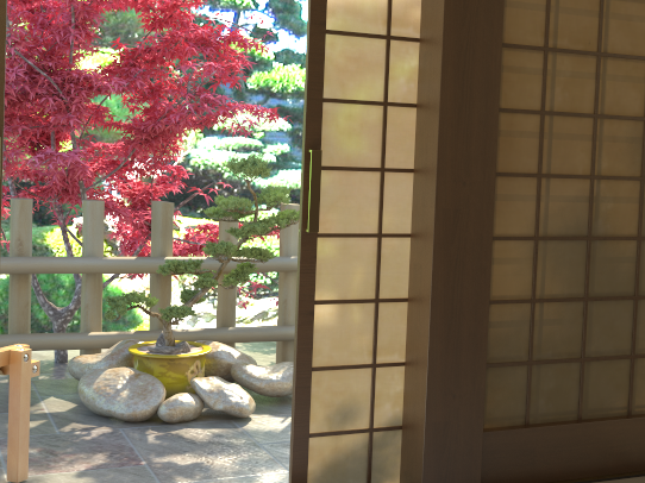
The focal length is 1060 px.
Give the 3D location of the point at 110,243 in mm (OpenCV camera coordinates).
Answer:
(-1939, 10, 9898)

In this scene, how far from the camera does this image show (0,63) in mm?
3452

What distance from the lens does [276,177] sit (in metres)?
10.3

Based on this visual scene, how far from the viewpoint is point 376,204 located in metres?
4.00

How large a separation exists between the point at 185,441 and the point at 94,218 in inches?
67.5

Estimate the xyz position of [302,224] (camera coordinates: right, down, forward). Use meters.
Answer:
(-0.07, -0.06, 3.88)

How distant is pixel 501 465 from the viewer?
13.6 feet

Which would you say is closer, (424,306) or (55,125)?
(424,306)

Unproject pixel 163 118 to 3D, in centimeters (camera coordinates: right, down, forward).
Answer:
(-103, -80, 693)

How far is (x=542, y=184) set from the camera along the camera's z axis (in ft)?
13.6

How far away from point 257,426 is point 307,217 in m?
1.77

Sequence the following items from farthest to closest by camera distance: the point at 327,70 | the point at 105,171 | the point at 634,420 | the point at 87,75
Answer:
the point at 105,171 > the point at 87,75 > the point at 634,420 > the point at 327,70

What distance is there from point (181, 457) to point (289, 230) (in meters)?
2.14

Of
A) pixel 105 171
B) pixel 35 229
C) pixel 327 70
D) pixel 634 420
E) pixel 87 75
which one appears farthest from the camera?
pixel 35 229

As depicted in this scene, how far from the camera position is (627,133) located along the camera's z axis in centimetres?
426

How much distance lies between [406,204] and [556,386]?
3.23 feet

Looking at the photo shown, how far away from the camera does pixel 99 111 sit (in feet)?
22.8

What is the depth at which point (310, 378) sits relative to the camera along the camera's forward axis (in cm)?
396

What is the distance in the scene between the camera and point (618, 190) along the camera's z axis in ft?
14.0

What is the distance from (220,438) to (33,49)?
2838 millimetres

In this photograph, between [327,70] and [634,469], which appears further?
[634,469]

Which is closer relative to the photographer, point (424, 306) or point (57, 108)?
point (424, 306)

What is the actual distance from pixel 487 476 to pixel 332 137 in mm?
1450
